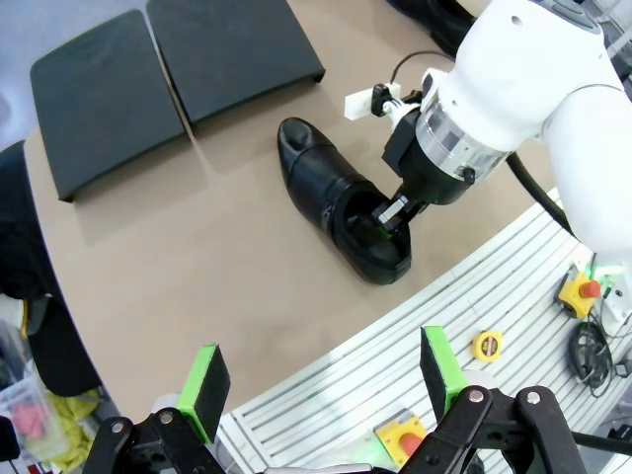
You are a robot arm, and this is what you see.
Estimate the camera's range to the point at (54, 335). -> approx. 87.0cm
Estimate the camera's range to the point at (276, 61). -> approx. 48.1cm
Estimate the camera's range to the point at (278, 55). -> approx. 48.2cm
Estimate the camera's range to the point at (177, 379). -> approx. 44.7cm
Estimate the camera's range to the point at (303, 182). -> approx. 46.9cm
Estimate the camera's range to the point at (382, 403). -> approx. 60.3cm
